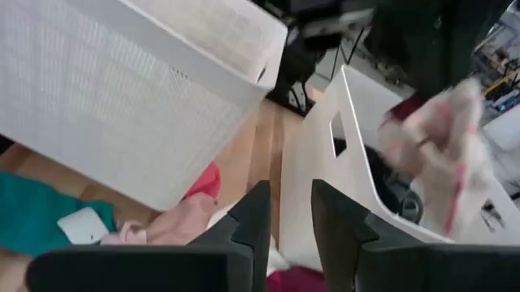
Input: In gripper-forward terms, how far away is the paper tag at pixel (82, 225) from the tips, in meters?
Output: 0.149
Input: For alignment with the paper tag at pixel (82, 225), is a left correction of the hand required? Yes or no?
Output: Yes
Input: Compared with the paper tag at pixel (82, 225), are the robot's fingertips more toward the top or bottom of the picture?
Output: Top
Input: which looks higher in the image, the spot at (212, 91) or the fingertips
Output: The spot at (212, 91)
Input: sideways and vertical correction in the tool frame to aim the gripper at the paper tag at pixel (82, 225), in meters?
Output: 0.216 to the left and 0.131 down
